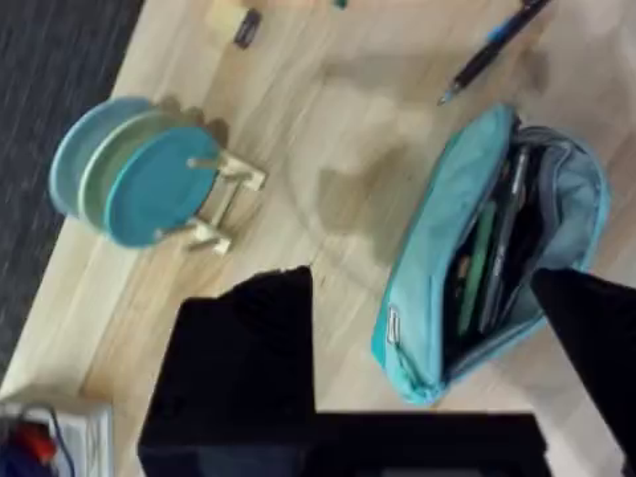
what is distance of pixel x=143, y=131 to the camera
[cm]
33.9
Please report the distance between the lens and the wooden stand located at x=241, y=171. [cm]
41.9
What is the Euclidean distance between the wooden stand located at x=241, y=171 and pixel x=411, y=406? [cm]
25.9
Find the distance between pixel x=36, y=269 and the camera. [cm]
159.2
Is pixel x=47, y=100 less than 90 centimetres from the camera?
no
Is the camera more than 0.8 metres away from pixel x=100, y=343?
no
